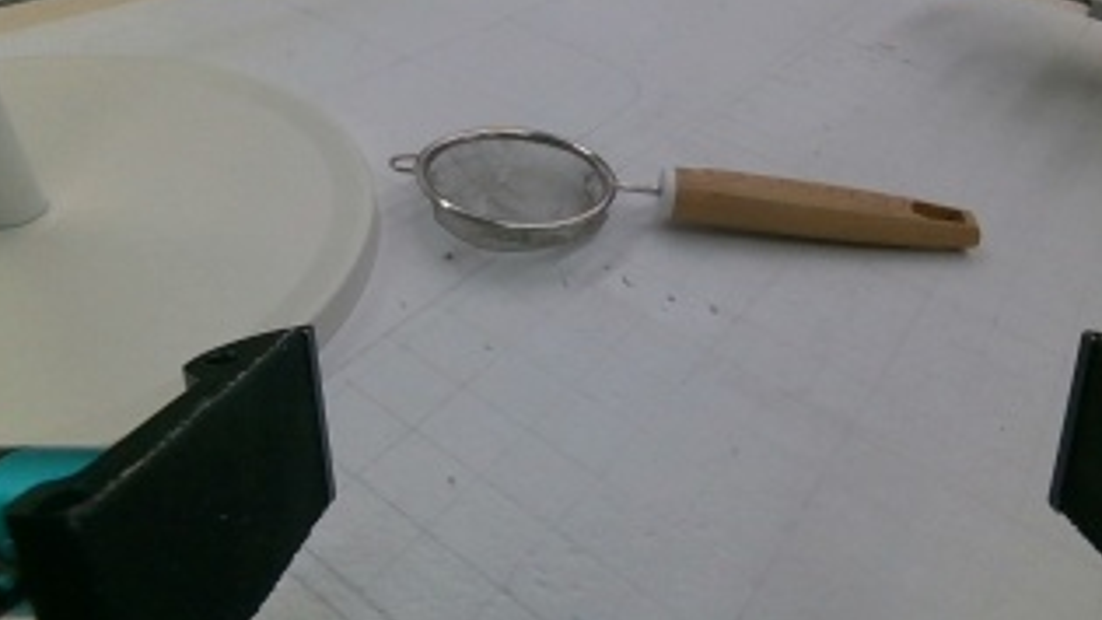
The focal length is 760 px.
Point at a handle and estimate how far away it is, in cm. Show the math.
Location: (732, 201)
Endpoints: (823, 241), (830, 186)
Span in the image = sqrt((830 - 823)**2 + (241 - 186)**2) = 55 px
Actual span ~ 2.1 cm
Distance from the camera = focal length * actual span / span in the image = 760 * 2.1 / 55 = 29.0 cm
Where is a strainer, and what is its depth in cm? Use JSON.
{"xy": [519, 187], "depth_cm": 29.0}
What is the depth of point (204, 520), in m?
0.07
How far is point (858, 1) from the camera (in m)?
0.50
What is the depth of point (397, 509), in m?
0.18
